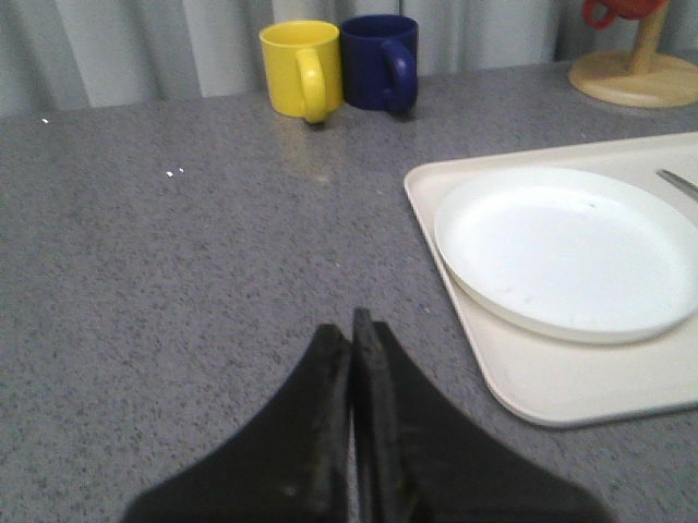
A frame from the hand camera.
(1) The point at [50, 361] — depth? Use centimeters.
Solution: I'd estimate 34.4 cm.
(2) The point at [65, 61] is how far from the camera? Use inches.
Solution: It's roughly 25.5 in from the lens.
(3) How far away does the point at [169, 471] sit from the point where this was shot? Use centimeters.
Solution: The depth is 28.0 cm.
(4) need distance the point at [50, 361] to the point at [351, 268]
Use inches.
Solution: Roughly 8.2 in in a straight line.
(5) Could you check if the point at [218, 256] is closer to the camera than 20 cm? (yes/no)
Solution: No.
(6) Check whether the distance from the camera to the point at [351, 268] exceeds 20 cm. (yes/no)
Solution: Yes.
